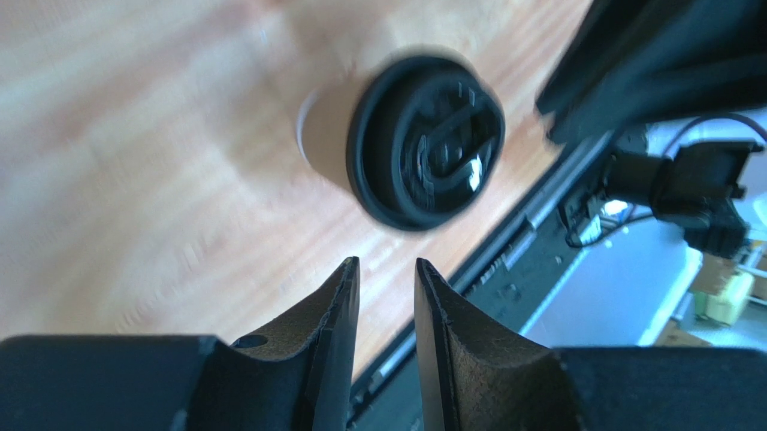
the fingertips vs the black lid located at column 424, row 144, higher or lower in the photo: Lower.
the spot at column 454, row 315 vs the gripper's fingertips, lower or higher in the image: Lower.
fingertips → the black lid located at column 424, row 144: 55 mm.
